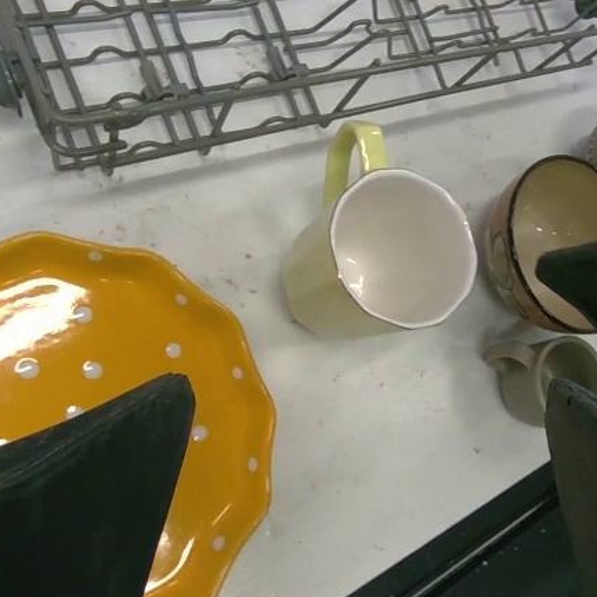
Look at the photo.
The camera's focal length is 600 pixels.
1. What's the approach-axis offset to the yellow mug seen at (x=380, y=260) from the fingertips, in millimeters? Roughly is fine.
Roughly 153 millimeters
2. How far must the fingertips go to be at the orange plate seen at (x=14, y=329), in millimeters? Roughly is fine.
Roughly 203 millimeters
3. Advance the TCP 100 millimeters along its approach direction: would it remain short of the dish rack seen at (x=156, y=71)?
Yes
